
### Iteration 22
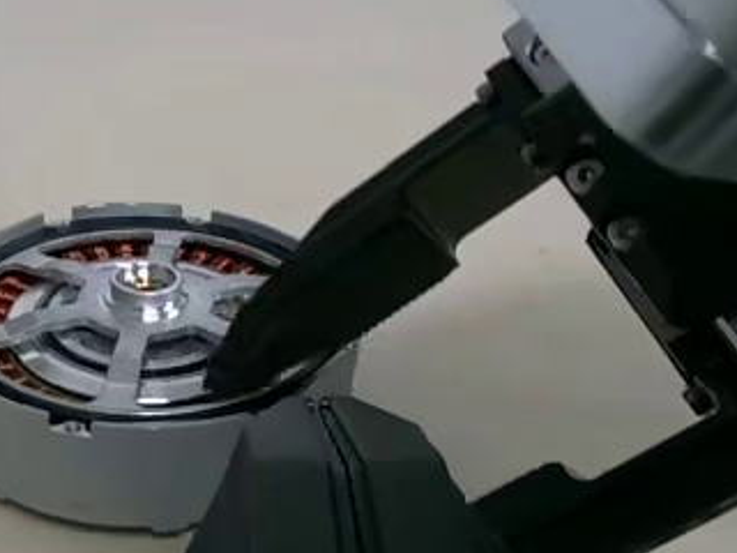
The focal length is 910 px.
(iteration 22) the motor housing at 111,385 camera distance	167 millimeters

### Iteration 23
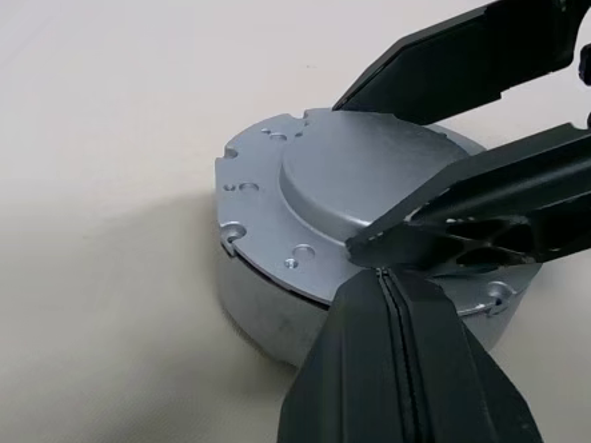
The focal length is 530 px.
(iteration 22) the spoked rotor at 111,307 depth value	187 millimeters
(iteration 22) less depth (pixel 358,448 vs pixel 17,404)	pixel 358,448
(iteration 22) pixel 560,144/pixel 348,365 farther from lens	pixel 348,365
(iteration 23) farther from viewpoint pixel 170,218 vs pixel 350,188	pixel 170,218
